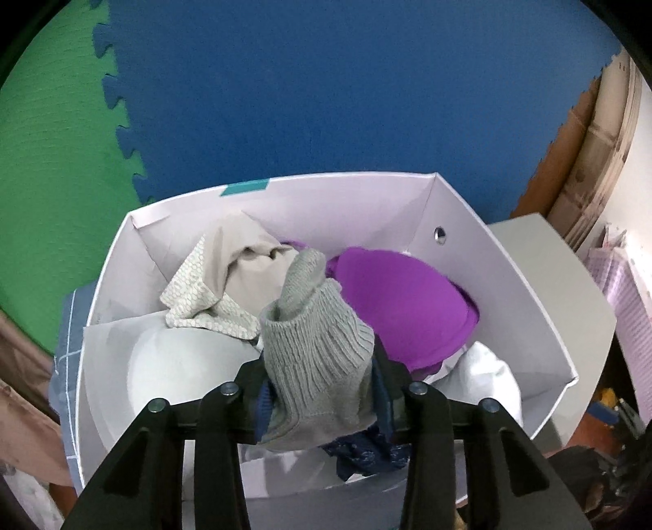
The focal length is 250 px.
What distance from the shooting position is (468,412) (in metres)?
0.068

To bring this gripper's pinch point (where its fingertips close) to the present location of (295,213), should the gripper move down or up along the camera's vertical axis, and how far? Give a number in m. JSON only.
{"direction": "up", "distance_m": 0.092}

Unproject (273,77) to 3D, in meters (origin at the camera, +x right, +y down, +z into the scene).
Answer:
(-0.061, -0.237, 0.225)

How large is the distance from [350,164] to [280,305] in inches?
13.28

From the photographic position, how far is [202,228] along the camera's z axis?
0.200m

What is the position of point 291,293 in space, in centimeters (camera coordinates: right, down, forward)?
(-1.3, 0.7, 9.9)

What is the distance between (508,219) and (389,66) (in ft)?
2.460

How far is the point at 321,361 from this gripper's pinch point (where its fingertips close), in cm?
3.9

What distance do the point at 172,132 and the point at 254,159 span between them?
0.121 metres

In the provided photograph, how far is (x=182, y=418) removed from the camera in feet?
0.216

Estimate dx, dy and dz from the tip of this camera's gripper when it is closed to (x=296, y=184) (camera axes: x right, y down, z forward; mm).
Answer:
(-23, -113, 71)

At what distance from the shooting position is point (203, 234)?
0.669 feet

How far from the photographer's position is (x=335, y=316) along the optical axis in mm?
97

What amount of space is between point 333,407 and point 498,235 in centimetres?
49.2

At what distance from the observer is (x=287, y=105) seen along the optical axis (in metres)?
0.263

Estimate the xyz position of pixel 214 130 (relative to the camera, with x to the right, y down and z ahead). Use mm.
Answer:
(-138, -184, 253)

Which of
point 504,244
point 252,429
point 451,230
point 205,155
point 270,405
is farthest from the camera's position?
point 504,244

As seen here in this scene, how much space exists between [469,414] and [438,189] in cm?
22.1

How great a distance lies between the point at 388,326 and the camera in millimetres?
157

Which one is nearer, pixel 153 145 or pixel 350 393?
pixel 350 393

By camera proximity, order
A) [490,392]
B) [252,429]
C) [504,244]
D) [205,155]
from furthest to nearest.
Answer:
1. [504,244]
2. [205,155]
3. [490,392]
4. [252,429]

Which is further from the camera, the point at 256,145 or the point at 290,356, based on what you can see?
the point at 256,145

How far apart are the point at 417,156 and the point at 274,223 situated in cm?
32.6

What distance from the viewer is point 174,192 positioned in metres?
0.293

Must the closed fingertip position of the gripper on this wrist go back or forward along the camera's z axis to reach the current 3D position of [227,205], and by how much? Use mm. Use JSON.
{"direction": "forward", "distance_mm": 63}

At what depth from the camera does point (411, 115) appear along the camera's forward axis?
324 millimetres

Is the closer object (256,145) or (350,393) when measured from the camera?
(350,393)
